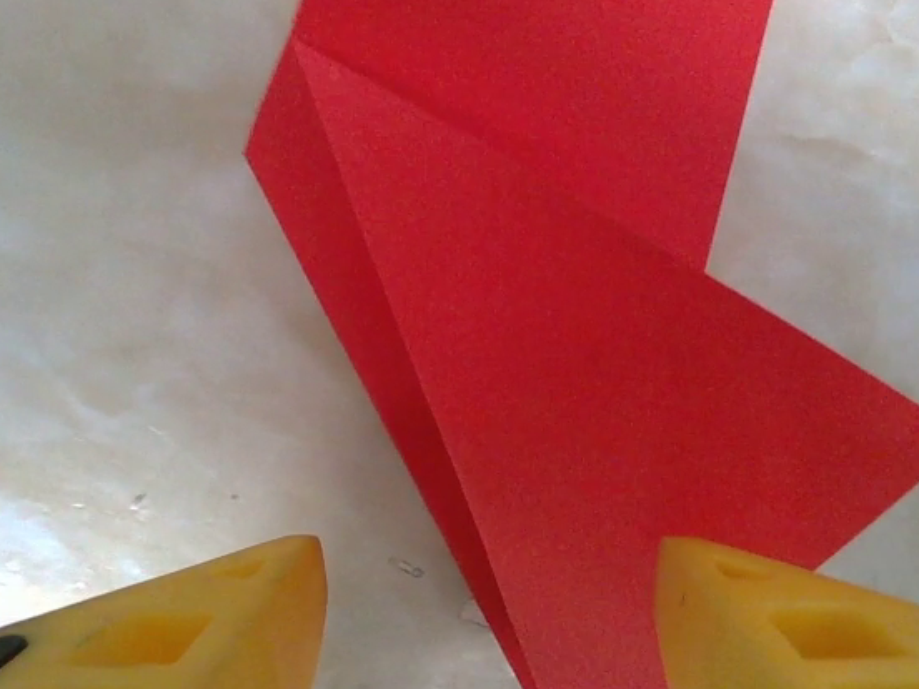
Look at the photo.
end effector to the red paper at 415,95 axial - 7.1 cm.
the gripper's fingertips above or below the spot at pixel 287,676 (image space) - Above.
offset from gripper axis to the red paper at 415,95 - Left: 1.5 cm, up: 5.6 cm.
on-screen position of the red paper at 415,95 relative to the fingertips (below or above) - Above.
